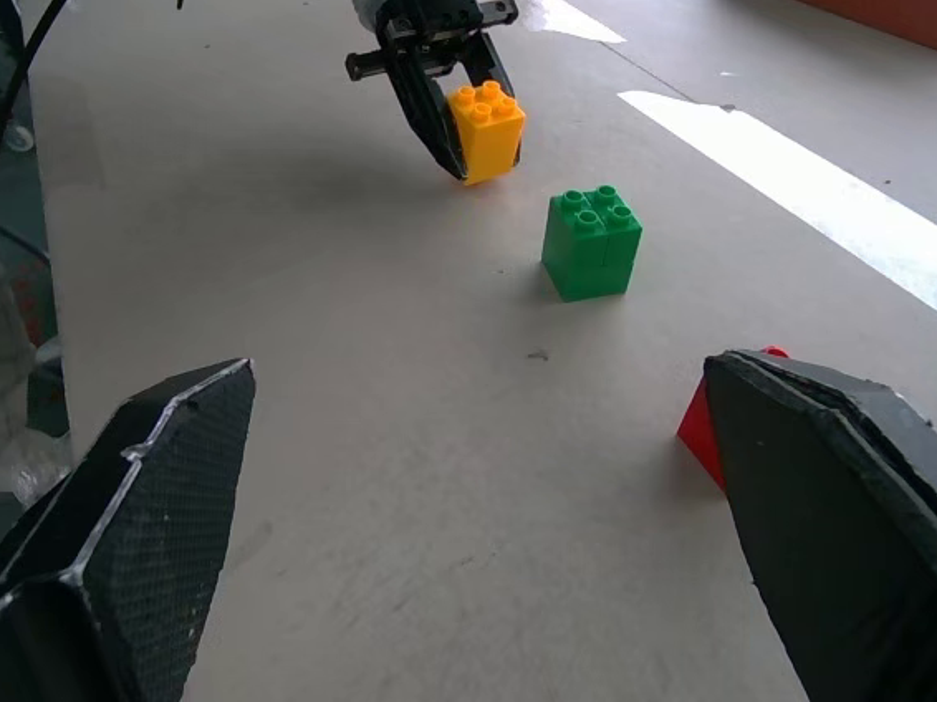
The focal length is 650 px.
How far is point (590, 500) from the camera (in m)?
0.23
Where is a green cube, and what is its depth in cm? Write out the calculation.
Pixel: (591, 229)
Edge pixels: (584, 192), (599, 295)
Span in the image = sqrt((599 - 584)^2 + (295 - 192)^2) = 104 px
Physical span ≈ 4.7 cm
Depth = focal length * physical span / span in the image = 650 * 4.7 / 104 = 29.4 cm
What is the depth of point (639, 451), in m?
0.24
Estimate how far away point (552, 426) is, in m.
0.25
